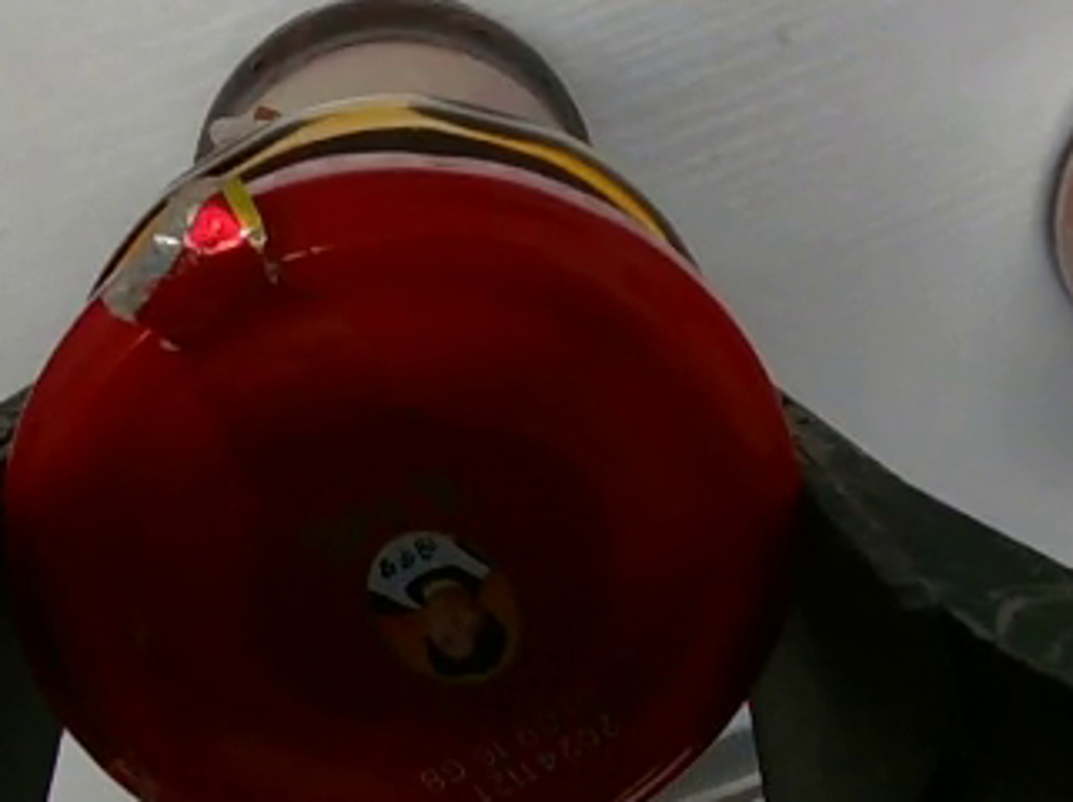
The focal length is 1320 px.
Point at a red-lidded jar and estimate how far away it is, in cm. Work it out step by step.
Position in the image: (402, 482)
Edge pixels: (105, 272), (743, 689)
Apparent size = sqrt((743 - 105)^2 + (689 - 272)^2) = 762 px
Physical size ≈ 6.4 cm
Depth = focal length * physical size / apparent size = 1320 * 6.4 / 762 = 11.1 cm
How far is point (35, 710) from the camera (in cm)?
12.3
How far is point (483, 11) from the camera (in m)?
0.223
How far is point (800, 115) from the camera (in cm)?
23.1
